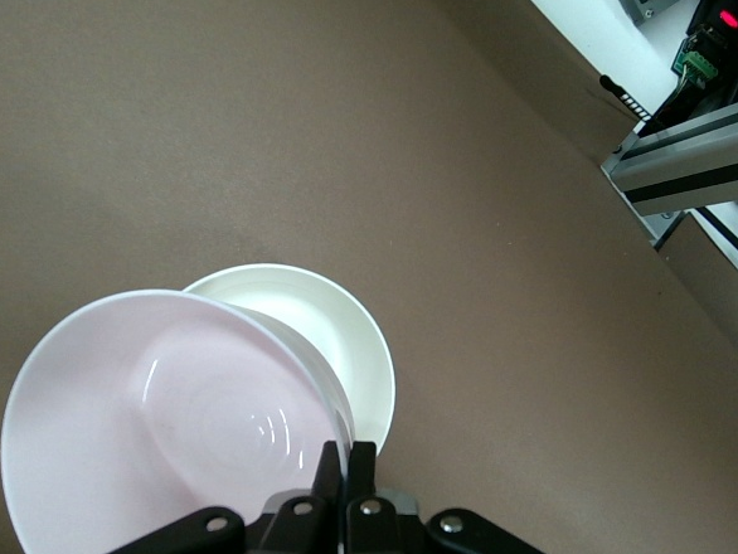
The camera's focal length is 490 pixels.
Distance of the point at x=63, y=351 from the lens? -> ~17.1 cm
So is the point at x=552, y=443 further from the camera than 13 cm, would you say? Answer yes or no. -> yes
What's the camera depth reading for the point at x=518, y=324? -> ~30.0 cm
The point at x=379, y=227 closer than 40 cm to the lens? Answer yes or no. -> yes
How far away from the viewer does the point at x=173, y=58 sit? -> ~25.7 cm
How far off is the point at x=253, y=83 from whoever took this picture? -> ~26.6 cm
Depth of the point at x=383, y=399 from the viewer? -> ~26.7 cm
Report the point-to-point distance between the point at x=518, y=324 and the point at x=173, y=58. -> ~24.5 cm
